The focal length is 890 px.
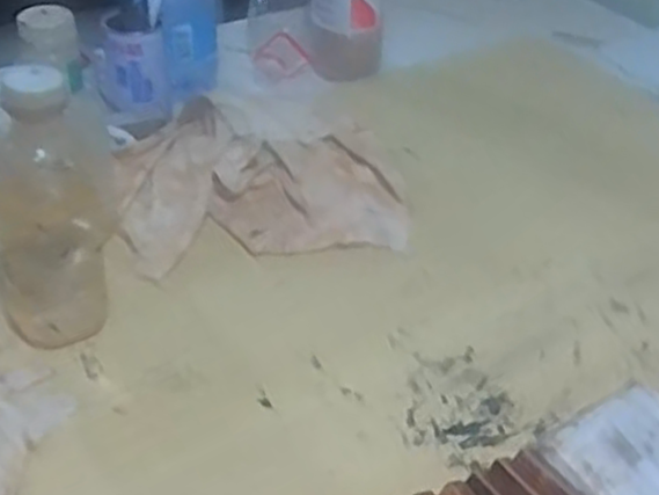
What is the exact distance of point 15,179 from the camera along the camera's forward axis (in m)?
0.607

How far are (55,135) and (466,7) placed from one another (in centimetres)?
80.2

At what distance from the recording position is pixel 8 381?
2.128 ft

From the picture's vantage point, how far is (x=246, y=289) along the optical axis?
2.452 feet

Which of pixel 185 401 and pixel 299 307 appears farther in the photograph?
pixel 299 307

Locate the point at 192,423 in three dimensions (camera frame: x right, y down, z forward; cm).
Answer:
(-9.5, 12.3, 63.6)

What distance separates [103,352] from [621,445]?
0.379 metres

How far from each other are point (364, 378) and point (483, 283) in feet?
0.523

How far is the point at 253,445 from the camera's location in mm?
618

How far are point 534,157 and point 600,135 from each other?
0.353ft

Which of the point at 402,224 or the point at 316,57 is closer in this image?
the point at 402,224

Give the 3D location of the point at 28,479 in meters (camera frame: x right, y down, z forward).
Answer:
(-0.193, 0.149, 0.596)

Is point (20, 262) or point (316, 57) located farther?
point (316, 57)

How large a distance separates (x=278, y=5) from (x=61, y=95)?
62.1 centimetres

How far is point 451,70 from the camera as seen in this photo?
106.5 cm

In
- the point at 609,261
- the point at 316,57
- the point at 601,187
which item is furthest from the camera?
the point at 316,57

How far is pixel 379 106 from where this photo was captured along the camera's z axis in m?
0.963

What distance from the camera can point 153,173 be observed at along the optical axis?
841mm

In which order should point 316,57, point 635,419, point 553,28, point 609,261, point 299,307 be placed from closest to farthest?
point 635,419 < point 299,307 < point 609,261 < point 316,57 < point 553,28

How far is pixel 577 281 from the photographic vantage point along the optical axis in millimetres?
778

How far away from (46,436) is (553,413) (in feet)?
1.166

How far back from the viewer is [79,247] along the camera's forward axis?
0.636 m

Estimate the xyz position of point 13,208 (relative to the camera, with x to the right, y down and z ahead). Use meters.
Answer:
(-0.214, -0.027, 0.620)
